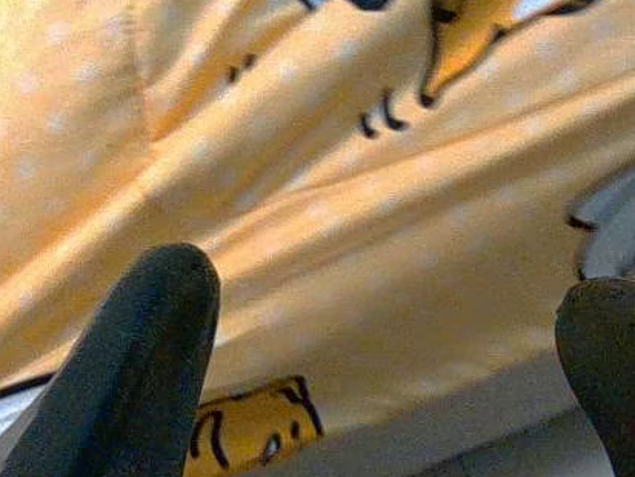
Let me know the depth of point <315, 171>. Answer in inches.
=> about 11.6 in
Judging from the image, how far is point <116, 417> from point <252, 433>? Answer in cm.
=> about 32.9 cm
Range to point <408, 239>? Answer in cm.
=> about 32.9 cm
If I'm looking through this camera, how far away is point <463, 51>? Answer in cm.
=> about 30.1 cm
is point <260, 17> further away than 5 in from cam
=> yep
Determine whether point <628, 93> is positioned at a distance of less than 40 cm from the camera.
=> yep
